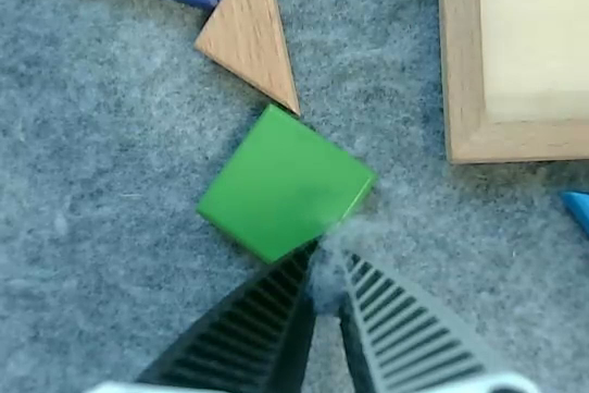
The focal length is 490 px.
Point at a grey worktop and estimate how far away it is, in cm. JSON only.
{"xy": [86, 243], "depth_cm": 14.1}
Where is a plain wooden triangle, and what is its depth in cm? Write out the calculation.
Position in the image: (252, 33)
Endpoints: (195, 46), (282, 27)
Size in pixels = √((282 - 195)² + (46 - 27)²) = 89 px
Physical size ≈ 2.5 cm
Depth = focal length · physical size / size in pixels = 490 · 2.5 / 89 = 13.8 cm
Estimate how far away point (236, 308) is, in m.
0.098
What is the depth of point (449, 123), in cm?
12.8
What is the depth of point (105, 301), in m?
0.139
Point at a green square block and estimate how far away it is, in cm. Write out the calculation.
Position in the image: (285, 198)
Endpoints: (246, 247), (324, 139)
Size in pixels = √((324 - 246)² + (247 - 139)²) = 133 px
Physical size ≈ 3.5 cm
Depth = focal length · physical size / size in pixels = 490 · 3.5 / 133 = 12.9 cm
